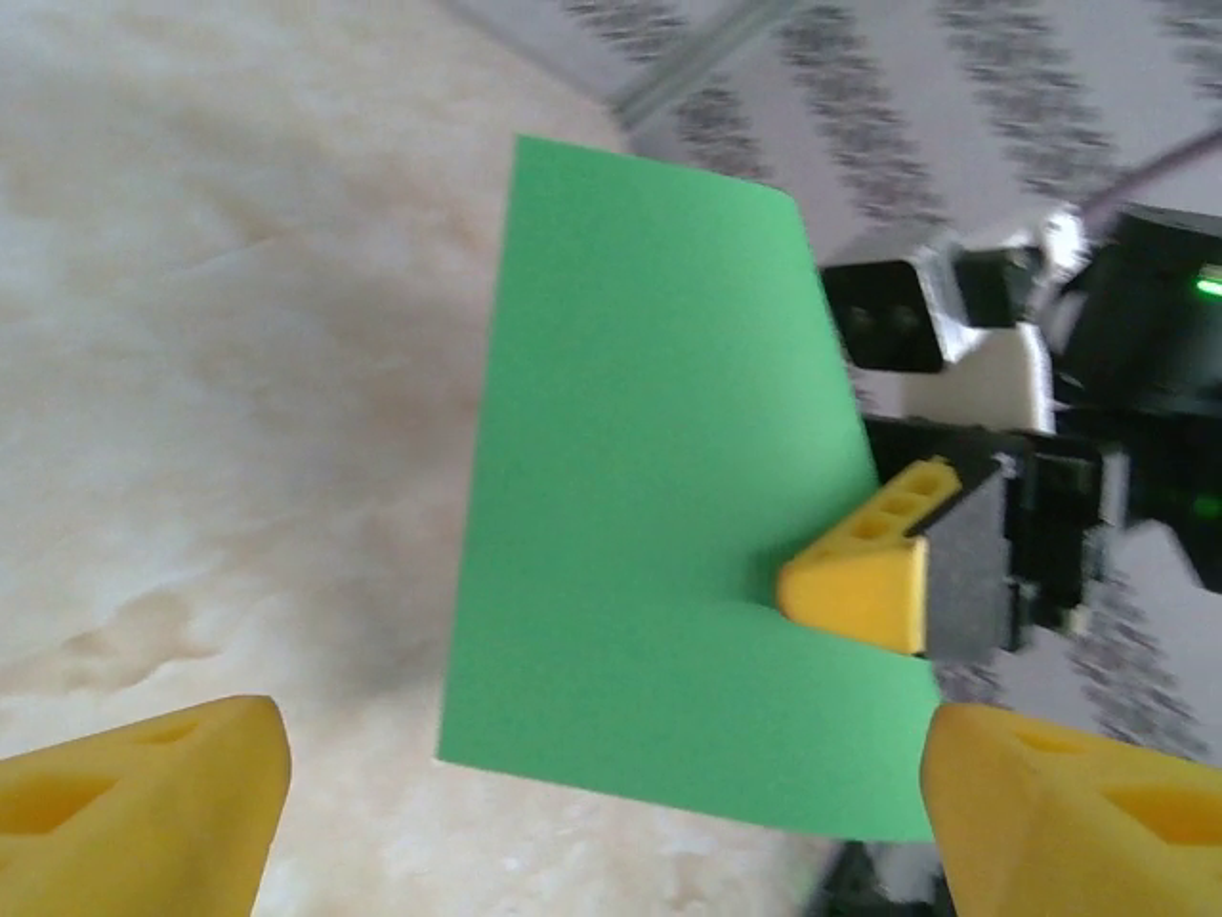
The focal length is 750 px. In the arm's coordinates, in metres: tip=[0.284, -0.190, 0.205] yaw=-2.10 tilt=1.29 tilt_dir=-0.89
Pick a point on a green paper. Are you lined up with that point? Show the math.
Green paper: pixel (673, 438)
Going straight down, the gripper lands at: (7, 893)
Error right in the image ≈ 0.058 m
Error up in the image ≈ 0.100 m
Image right, in the arm's axes = (cos(yaw), sin(yaw)) = (cos(-2.10), sin(-2.10)) = (-0.505, -0.863)
Image up, in the arm's axes = (-sin(yaw), cos(yaw)) = (0.863, -0.505)
Move = error right · image right + error up · image up = 0.058 · (-0.505, -0.863) + 0.100 · (0.863, -0.505) = (0.057, -0.101) m
Goal = tip + move = (0.284, -0.190) + (0.057, -0.101) = (0.341, -0.291) m
Distance to move = √(0.057² + (-0.101)²) = 0.116 m
Lined up (within 0.02 m)? 0.116 ≥ 0.02, so no
